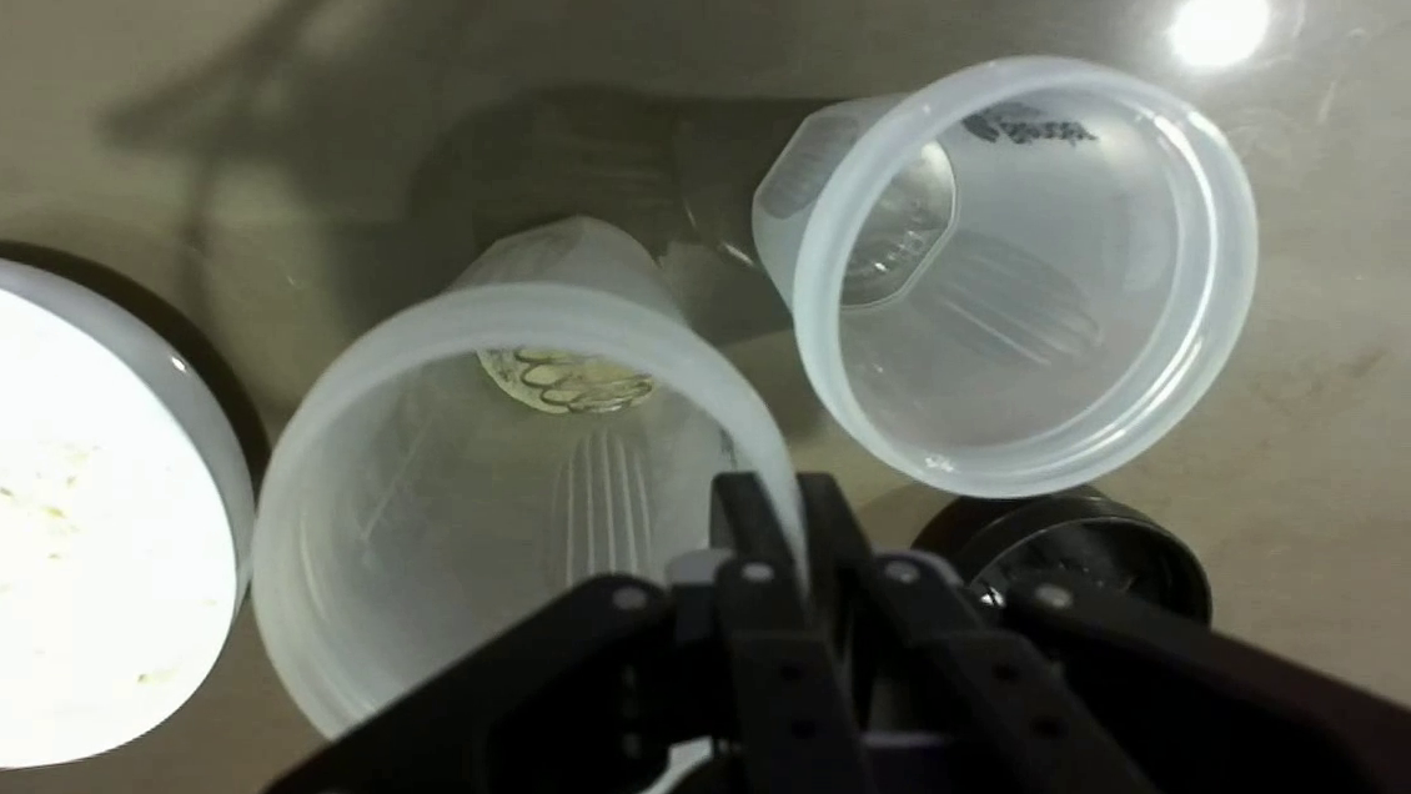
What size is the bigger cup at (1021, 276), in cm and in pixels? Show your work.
True span ≈ 9.3 cm
Edge pixels: (797, 339), (1254, 211)
Span in pixels = √((1254 - 797)² + (339 - 211)²) = 475 px
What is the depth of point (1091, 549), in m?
0.326
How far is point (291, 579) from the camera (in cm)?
16.6
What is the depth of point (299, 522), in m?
0.166
